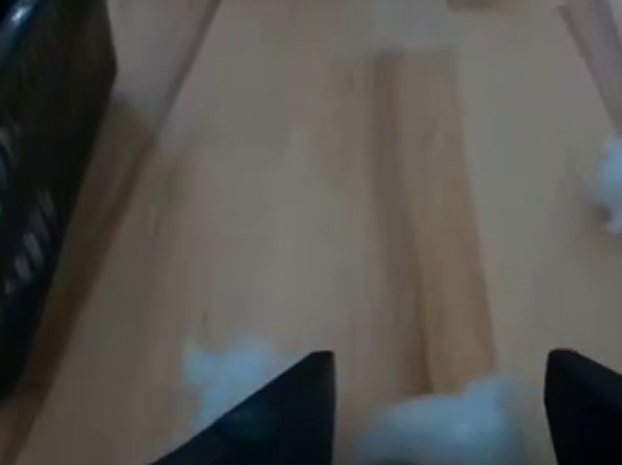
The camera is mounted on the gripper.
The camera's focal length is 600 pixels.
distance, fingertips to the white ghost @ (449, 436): 11 millimeters.
